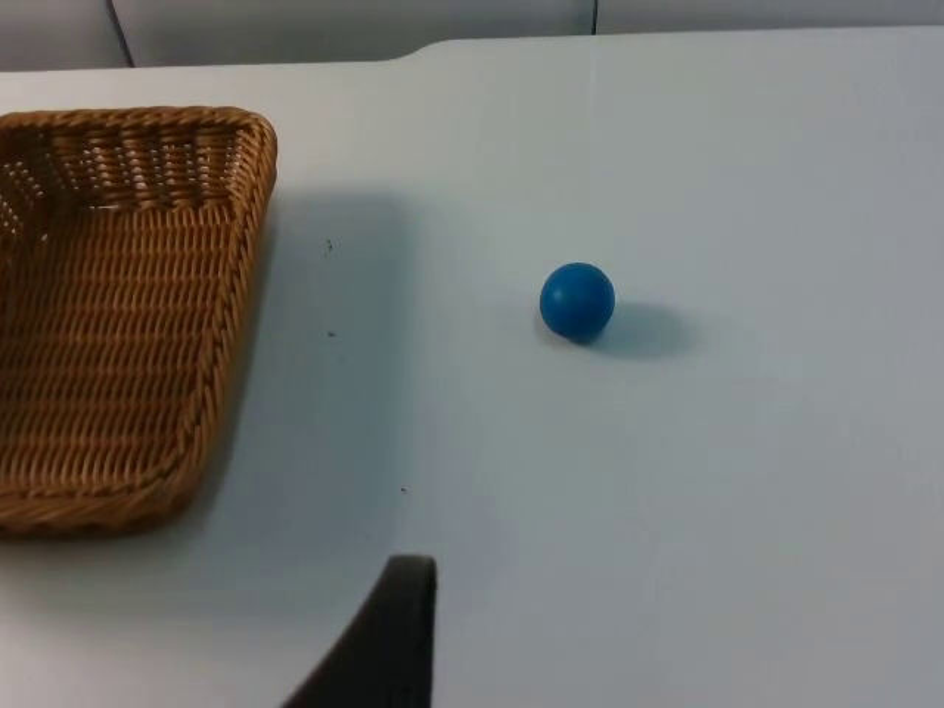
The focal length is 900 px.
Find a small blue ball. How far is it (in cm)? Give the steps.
Pixel: (575, 303)
Endpoints: (559, 337), (595, 265)
Size in pixels = √((595 - 559)² + (337 - 265)²) = 80 px
Actual size ≈ 4.4 cm
Depth = focal length · actual size / size in pixels = 900 · 4.4 / 80 = 49.5 cm
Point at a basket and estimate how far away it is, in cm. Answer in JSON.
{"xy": [223, 339], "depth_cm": 44.3}
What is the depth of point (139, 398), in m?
0.482
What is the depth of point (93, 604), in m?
0.414
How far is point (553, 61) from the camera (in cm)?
68.4
